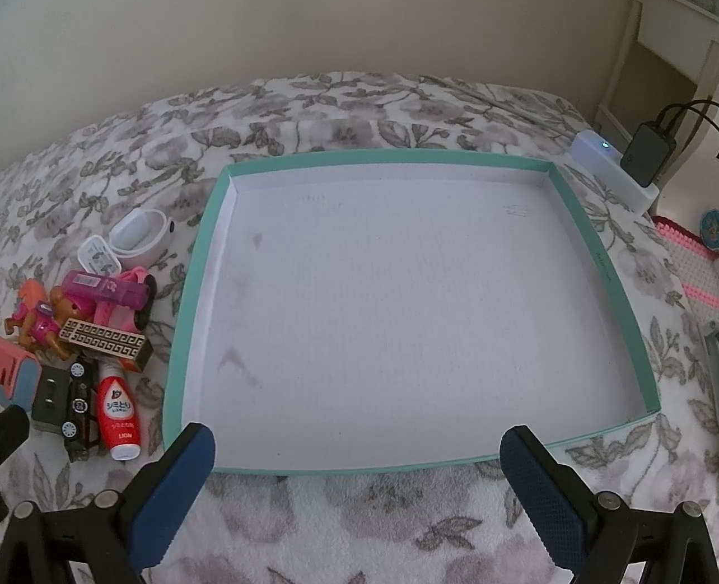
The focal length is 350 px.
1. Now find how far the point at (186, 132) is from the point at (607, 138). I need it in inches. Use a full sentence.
The distance of the point at (607, 138) from the point at (186, 132) is about 25.8 inches.
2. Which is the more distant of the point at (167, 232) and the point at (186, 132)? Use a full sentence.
Seen from the camera, of the point at (167, 232) and the point at (186, 132) the further one is the point at (186, 132).
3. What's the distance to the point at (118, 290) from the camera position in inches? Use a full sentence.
Measured from the camera, the point at (118, 290) is 7.8 inches away.
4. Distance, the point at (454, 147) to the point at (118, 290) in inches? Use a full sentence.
The distance separating the point at (454, 147) and the point at (118, 290) is roughly 12.6 inches.
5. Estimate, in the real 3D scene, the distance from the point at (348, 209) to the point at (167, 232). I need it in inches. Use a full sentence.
Measured in 3D, the distance from the point at (348, 209) to the point at (167, 232) is 5.9 inches.
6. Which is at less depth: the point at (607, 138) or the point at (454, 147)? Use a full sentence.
Comparing the point at (607, 138) with the point at (454, 147), the nearer to the camera is the point at (454, 147).
